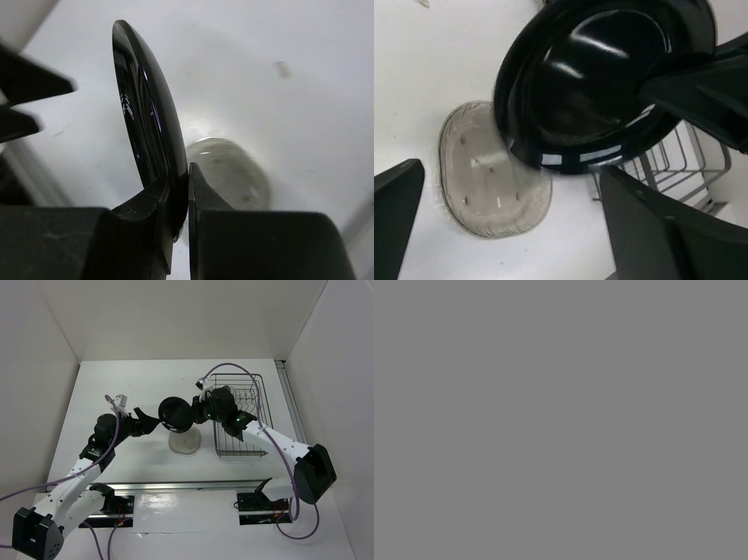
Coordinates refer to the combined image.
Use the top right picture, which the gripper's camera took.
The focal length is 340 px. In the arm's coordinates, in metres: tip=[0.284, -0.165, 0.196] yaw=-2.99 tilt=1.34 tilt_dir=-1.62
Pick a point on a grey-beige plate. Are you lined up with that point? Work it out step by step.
Grey-beige plate: pixel (485, 206)
Where the gripper would land, going straight down: (377, 213)
Error right in the image: about 0.107 m
Error up in the image: about 0.018 m
Image right, in the arm's axes = (cos(yaw), sin(yaw)) = (cos(-2.99), sin(-2.99)) = (-0.989, -0.151)
Image up, in the arm's axes = (-sin(yaw), cos(yaw)) = (0.151, -0.989)
Move = error right * image right + error up * image up = 0.107 * (-0.989, -0.151) + 0.018 * (0.151, -0.989) = (-0.103, -0.034) m
Target = tip + move = (0.284, -0.165) + (-0.103, -0.034) = (0.181, -0.199) m
Length of the move = sqrt((-0.103)^2 + (-0.034)^2) = 0.108 m
Lined up (within 0.02 m)? 0.108 >= 0.02, so no
